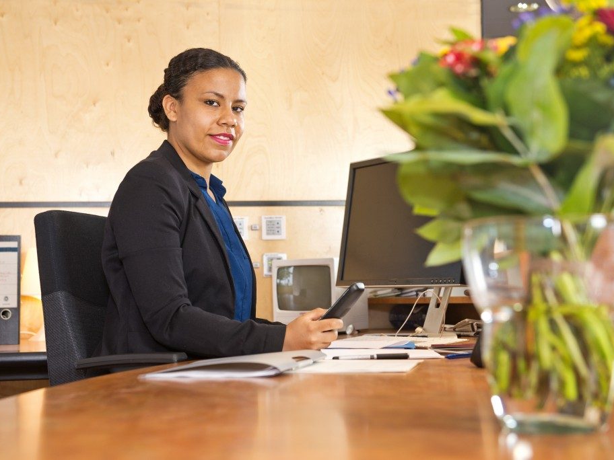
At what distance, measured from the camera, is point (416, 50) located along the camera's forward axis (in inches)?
139

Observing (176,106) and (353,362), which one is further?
(176,106)

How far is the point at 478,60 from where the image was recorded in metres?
0.60

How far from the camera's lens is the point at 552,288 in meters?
0.55

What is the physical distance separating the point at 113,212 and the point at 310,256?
67.8 inches

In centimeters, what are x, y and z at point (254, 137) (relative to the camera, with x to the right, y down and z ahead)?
(-24, -42, 347)

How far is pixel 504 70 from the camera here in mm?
569

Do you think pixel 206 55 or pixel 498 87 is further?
pixel 206 55

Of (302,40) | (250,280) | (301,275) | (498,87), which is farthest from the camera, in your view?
(302,40)

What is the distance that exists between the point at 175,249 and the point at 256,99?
6.16 ft

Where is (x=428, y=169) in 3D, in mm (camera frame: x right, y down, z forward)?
(98, -49, 622)

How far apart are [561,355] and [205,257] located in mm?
1356

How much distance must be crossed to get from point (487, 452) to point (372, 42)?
126 inches

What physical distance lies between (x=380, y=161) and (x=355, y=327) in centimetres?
76

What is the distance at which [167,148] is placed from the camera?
207 centimetres

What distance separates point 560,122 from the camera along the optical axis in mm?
542

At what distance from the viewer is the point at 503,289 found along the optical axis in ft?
1.86

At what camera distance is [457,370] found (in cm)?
109

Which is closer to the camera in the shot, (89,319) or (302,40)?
(89,319)

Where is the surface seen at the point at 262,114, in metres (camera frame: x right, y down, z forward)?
(-0.20, -0.52, 3.48)

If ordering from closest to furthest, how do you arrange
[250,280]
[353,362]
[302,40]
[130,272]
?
[353,362] < [130,272] < [250,280] < [302,40]

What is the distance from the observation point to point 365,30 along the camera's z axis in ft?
11.7

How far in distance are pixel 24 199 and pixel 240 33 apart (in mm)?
1206
